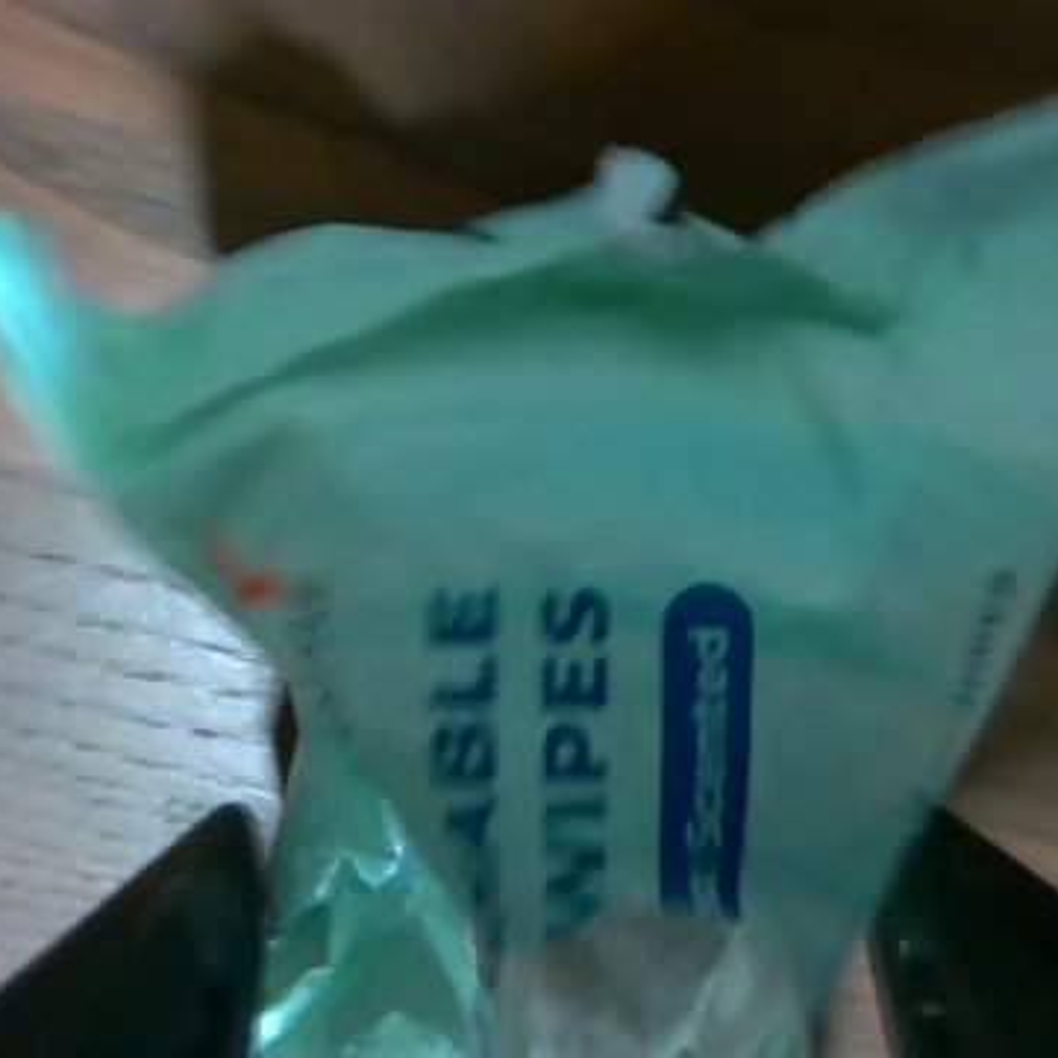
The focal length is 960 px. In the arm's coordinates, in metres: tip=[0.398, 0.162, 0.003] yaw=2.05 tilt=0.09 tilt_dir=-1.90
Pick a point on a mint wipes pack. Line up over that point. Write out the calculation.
Mint wipes pack: at (621, 483)
Going straight down, the gripper lands at: (536, 874)
Offset right in the image: about 0.007 m
Offset up in the image: about 0.044 m
Image right, in the arm's axes = (cos(yaw), sin(yaw)) = (cos(2.05), sin(2.05)) = (-0.461, 0.887)
Image up, in the arm's axes = (-sin(yaw), cos(yaw)) = (-0.887, -0.461)
Move = offset right * image right + offset up * image up = 0.007 * (-0.461, 0.887) + 0.044 * (-0.887, -0.461) = (-0.042, -0.014) m
New position = tip + move = (0.398, 0.162) + (-0.042, -0.014) = (0.356, 0.148) m
Length of the move = sqrt((-0.042)^2 + (-0.014)^2) = 0.044 m
Lined up before moving (within 0.02 m)? 0.044 >= 0.02, so no
